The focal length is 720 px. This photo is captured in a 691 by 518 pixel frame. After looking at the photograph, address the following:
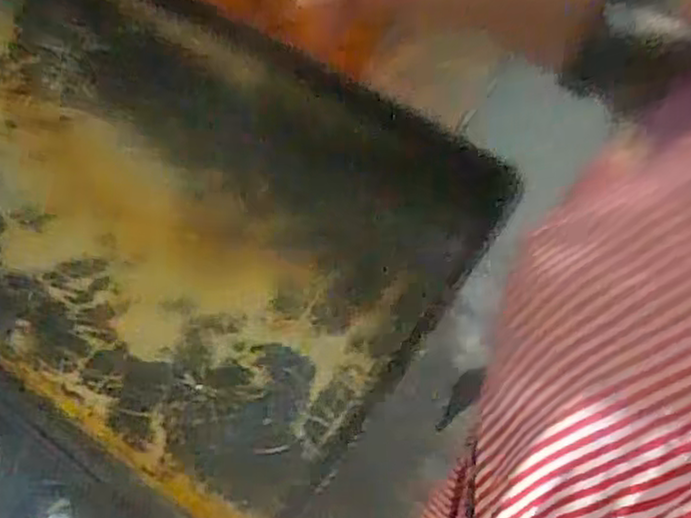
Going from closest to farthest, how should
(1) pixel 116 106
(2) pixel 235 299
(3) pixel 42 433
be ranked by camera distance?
(3) pixel 42 433, (2) pixel 235 299, (1) pixel 116 106

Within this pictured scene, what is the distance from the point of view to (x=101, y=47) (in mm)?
731

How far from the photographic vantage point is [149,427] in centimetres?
59.1

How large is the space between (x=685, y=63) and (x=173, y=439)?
0.457 meters

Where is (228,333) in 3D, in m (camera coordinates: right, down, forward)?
(-0.103, 0.065, 0.625)

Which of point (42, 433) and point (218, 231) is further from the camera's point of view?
point (218, 231)

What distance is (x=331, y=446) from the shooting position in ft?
1.904

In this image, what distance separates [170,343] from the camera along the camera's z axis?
2.037 feet

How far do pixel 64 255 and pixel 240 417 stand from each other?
227 millimetres

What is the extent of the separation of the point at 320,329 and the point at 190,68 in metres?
0.295

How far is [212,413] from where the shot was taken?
0.597 metres

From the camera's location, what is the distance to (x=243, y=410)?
0.599 metres

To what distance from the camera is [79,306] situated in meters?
0.635

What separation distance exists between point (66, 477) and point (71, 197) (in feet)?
0.869

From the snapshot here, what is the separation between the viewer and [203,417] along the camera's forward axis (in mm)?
596

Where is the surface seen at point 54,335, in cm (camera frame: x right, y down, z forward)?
(-25.8, 6.8, 62.3)

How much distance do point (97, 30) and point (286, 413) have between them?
443mm

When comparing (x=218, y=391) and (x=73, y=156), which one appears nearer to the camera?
(x=218, y=391)

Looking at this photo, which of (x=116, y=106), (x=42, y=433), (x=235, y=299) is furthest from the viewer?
(x=116, y=106)

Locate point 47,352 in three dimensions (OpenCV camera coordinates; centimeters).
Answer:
(-26.2, 8.2, 61.8)

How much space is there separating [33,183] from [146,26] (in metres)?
0.194

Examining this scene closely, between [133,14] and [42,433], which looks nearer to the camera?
[42,433]

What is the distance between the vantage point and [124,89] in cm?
71.3
